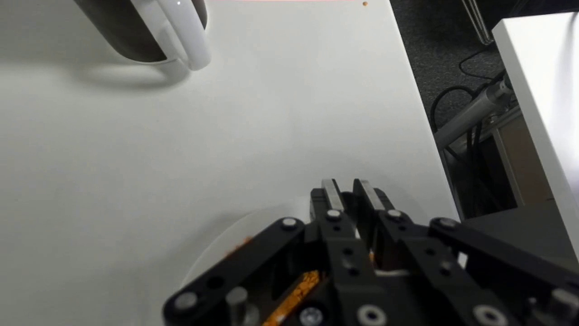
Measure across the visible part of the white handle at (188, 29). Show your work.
Real size ≈ 1.7 cm
Edges: (177, 35), (201, 23)
Size in pixels = sqrt((201 - 177)^2 + (35 - 23)^2) = 27 px
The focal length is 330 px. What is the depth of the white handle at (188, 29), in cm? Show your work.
Distance = focal length * real size / size in pixels = 330 * 1.7 / 27 = 20.8 cm
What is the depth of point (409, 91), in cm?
25.8
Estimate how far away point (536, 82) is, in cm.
44.9
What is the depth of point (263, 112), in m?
0.251
